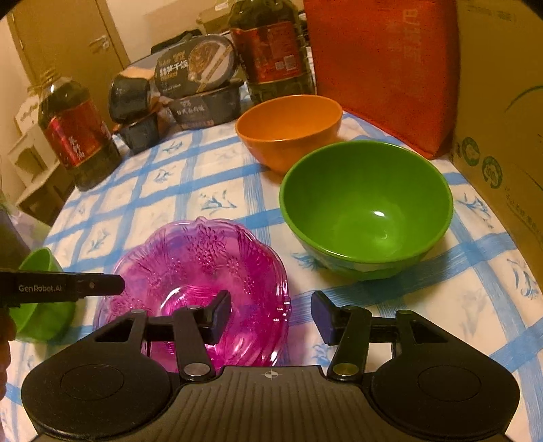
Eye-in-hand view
Need depth of pixel (337,293) from the camera. No need to be exact. Use a full sentence.
=> The range from the camera to pixel (337,293) is 9 inches.
closer to camera: pixel (214,117) or pixel (130,324)? Use a full sentence.
=> In the depth comparison of pixel (214,117) and pixel (130,324), the closer one is pixel (130,324).
How much distance lies between pixel (184,31) and pixel (337,293), point to point? No need to be exact. Use a full sentence.
=> The vector from pixel (184,31) to pixel (337,293) has a length of 69 inches.
Work out whether pixel (184,31) or pixel (191,228) is the more distant one. Use a full sentence.
=> In this photo, of pixel (184,31) and pixel (191,228), the more distant one is pixel (184,31).
Along the viewing direction, how far away is pixel (378,227)? No need to be exact. Use a full sentence.
=> Along the camera's viewing axis, pixel (378,227) is 10 inches out.
Pixel (305,344) closer than 6 inches to the lens? Return a boolean.
=> false
I want to know how far pixel (378,227) is from pixel (130,324). No need to be exact. Use a full sentence.
=> The distance of pixel (378,227) from pixel (130,324) is about 9 inches.
From pixel (305,344), how far is pixel (191,228)? No need to be exact. Tell me briefly.
=> Straight-line distance, pixel (305,344) to pixel (191,228): 6 inches.
